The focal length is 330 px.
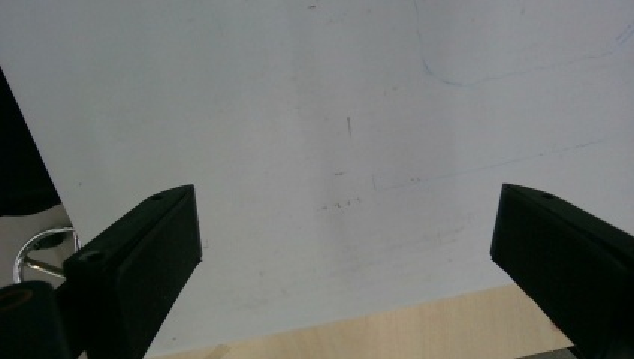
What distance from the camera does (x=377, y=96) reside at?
0.253m

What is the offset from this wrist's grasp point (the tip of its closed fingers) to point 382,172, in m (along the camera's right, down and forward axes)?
(0.046, -0.012, 0.158)

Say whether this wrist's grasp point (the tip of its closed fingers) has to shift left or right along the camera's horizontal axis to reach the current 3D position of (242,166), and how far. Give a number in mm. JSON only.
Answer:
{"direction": "left", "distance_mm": 68}

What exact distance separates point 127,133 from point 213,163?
0.067 m

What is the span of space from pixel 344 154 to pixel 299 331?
0.632 ft

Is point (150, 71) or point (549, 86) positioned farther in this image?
point (549, 86)

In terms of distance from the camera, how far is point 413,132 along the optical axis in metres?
0.263

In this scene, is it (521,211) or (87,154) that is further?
(87,154)

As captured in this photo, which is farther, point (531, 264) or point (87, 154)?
point (87, 154)

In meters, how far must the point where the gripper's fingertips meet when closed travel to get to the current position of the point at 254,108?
0.159

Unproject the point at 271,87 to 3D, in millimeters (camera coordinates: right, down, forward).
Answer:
(-34, -69, 245)

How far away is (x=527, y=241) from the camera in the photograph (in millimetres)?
81

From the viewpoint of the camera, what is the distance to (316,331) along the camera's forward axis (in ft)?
1.095

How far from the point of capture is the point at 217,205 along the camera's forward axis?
10.53 inches

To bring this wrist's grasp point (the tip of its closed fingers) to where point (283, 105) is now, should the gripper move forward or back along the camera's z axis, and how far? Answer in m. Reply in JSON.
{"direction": "forward", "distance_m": 0.137}

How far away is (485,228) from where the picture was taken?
294 mm

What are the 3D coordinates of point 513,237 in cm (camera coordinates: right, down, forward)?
(5.3, 1.6, 8.6)

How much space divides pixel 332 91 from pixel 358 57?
0.103ft

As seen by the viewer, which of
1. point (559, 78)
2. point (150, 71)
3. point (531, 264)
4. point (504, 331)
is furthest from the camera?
point (504, 331)

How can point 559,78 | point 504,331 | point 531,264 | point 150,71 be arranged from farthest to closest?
point 504,331 → point 559,78 → point 150,71 → point 531,264

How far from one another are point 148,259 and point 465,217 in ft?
0.914

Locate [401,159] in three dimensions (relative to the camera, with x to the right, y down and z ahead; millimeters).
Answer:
(70, -16, 269)

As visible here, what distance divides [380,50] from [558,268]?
20.8cm

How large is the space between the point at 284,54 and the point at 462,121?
152 mm

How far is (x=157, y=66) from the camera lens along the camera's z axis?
0.772ft

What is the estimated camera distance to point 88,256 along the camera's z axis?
6.0 cm

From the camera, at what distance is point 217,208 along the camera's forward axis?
0.879ft
